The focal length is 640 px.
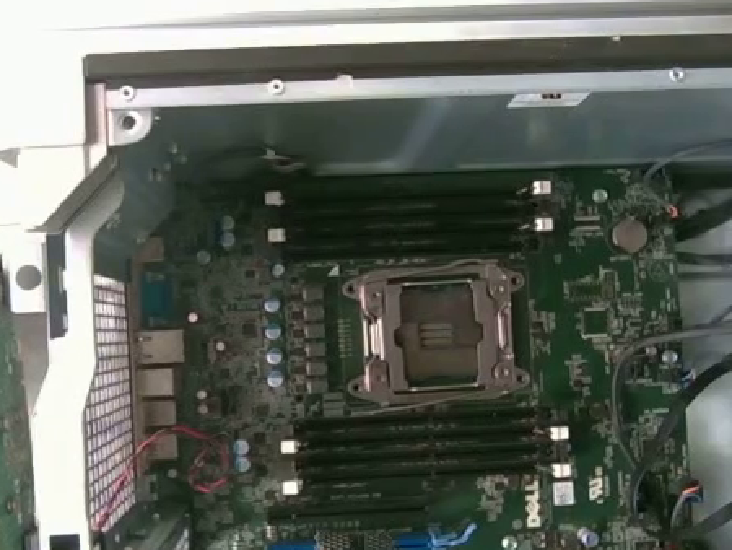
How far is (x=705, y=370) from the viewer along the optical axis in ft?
1.261

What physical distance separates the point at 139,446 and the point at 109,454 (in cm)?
4.3

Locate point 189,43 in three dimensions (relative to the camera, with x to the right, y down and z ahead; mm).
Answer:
(-60, -78, 218)

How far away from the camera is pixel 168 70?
21.3cm

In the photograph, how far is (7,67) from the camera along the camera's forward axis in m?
0.209

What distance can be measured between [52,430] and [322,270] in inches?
7.43

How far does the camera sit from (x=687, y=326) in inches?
15.36

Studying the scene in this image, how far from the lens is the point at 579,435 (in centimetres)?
36.7

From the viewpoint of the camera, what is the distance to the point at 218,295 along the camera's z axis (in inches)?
14.02

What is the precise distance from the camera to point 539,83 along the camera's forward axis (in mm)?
227

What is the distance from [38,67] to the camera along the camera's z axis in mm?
209

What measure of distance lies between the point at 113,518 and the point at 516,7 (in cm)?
26.4

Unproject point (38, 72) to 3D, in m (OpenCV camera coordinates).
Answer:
(-0.108, -0.067, 0.209)

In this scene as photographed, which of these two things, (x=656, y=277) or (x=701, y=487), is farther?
(x=656, y=277)

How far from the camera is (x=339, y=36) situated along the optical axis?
0.737 ft

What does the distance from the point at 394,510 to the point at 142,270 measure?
19.1cm

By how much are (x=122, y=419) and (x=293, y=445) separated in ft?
0.294

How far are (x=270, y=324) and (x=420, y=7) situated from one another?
0.187 metres

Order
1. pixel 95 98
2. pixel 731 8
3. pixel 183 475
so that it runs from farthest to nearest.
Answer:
pixel 183 475, pixel 731 8, pixel 95 98

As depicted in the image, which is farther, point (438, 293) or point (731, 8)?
point (438, 293)

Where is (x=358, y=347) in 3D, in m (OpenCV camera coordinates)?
(-0.004, 0.041, 0.360)

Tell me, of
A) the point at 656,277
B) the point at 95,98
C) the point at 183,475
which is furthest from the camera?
the point at 656,277

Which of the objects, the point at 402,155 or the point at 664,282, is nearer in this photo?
the point at 402,155
